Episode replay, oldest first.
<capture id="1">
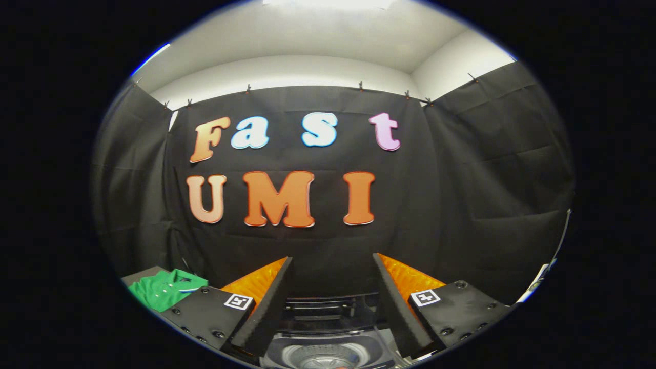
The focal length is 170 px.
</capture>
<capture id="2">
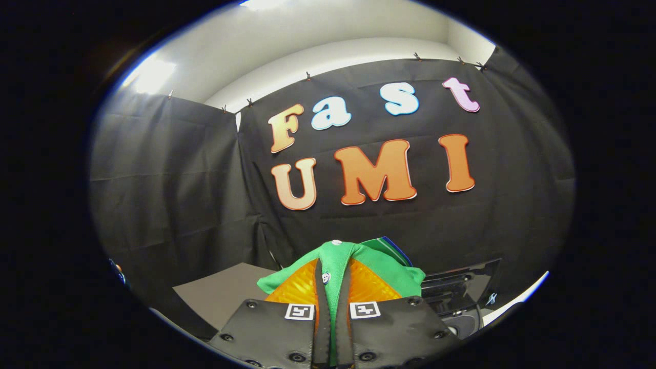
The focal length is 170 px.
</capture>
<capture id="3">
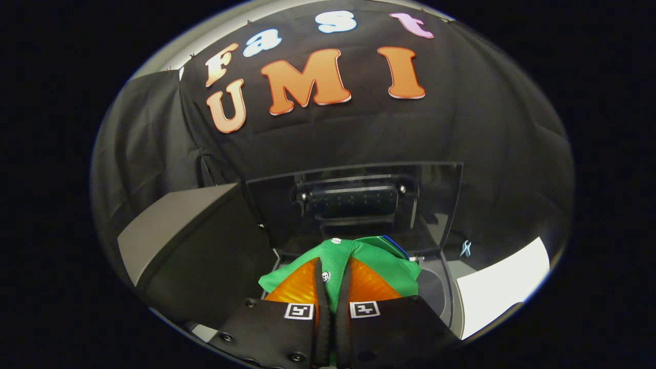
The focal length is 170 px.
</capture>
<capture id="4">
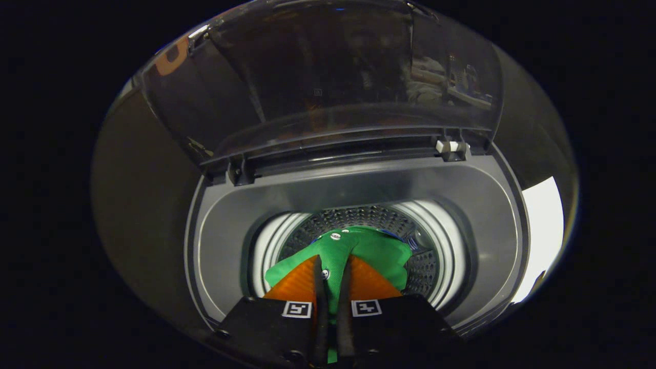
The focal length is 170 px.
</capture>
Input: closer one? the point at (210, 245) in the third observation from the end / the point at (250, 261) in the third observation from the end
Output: the point at (210, 245) in the third observation from the end
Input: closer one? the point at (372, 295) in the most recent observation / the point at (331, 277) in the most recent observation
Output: the point at (372, 295) in the most recent observation
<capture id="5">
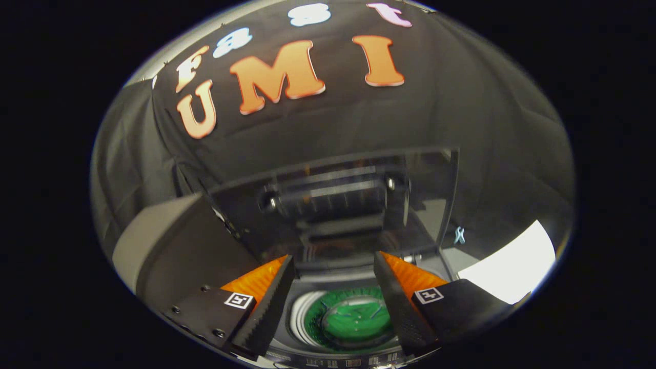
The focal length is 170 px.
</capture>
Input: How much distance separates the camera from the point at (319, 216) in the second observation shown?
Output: ~99.0 cm
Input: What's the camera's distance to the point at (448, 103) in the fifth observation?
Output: ~51.2 cm
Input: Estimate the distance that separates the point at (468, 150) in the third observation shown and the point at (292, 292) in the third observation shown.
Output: ~91.3 cm
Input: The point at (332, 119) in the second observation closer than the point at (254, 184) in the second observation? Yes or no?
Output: yes
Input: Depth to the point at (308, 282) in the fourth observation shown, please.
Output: ~9.5 cm
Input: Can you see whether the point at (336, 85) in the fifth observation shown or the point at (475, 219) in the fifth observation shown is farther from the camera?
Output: the point at (475, 219) in the fifth observation shown
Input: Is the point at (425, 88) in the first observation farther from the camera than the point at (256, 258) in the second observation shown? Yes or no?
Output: yes
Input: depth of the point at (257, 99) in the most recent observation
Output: ~56.9 cm
